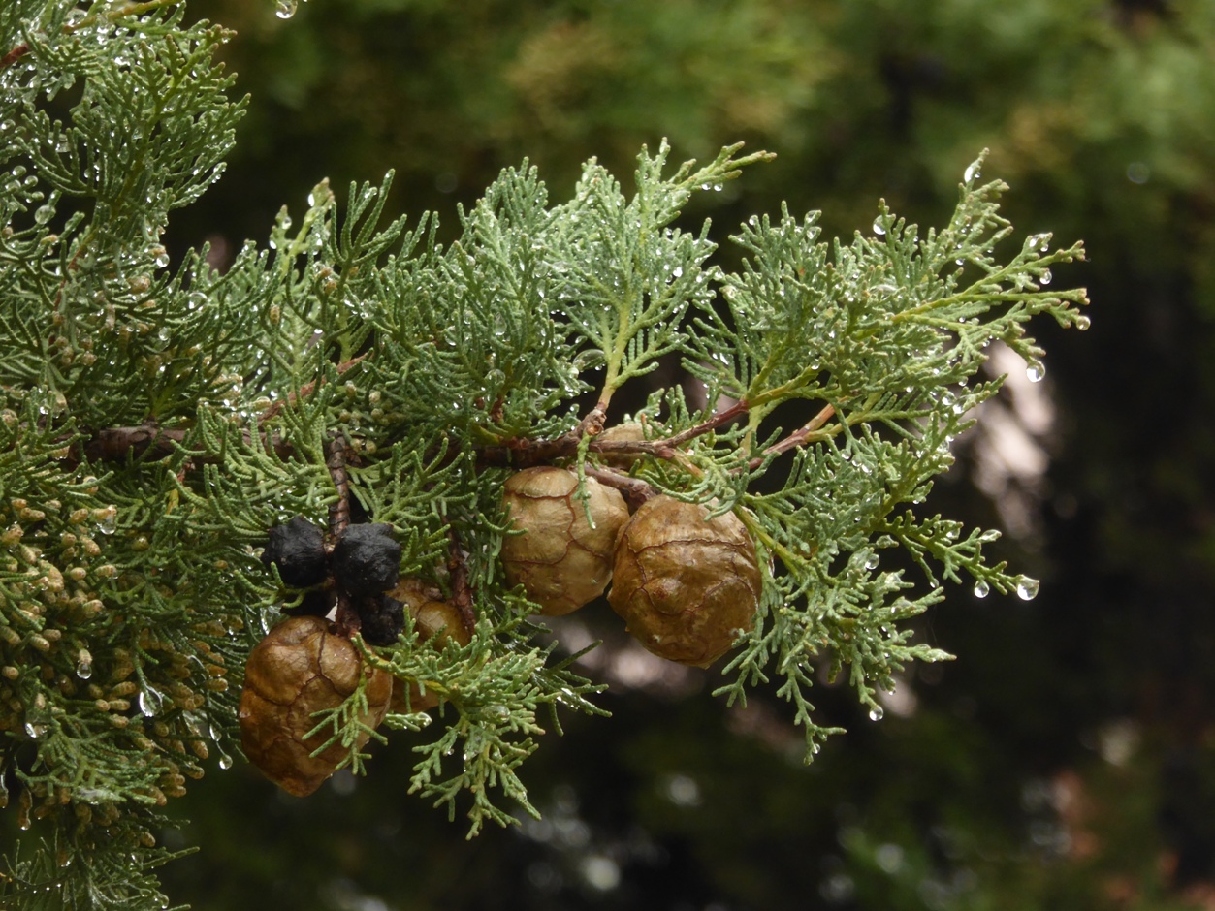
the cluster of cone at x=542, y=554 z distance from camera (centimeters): 35.0
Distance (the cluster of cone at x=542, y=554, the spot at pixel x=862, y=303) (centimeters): 7.4
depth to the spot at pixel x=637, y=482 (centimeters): 36.2
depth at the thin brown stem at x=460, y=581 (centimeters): 36.0
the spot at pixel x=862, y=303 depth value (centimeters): 34.0
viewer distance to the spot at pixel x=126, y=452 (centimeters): 36.5
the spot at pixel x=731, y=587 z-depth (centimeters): 34.5
